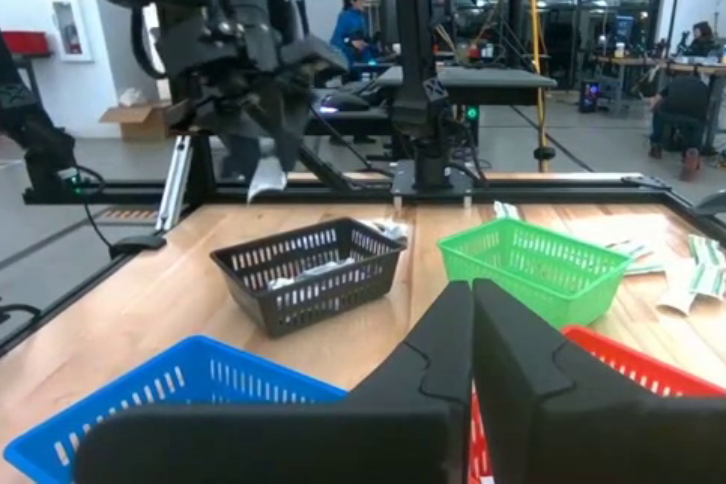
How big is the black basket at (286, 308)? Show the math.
True span ≈ 15.4 cm
Edges: (234, 296), (398, 253)
Apparent span = √((398 − 234)² + (296 − 253)²) = 170 px
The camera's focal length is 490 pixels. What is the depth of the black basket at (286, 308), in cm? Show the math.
Depth = focal length × true span / apparent span = 490 × 15.4 / 170 = 44.4 cm
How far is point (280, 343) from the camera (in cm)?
41.9
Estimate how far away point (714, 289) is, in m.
0.507
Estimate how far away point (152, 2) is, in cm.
40.5
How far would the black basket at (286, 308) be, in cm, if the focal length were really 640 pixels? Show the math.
Depth = focal length × true span / apparent span = 640 × 15.4 / 170 = 58.0 cm
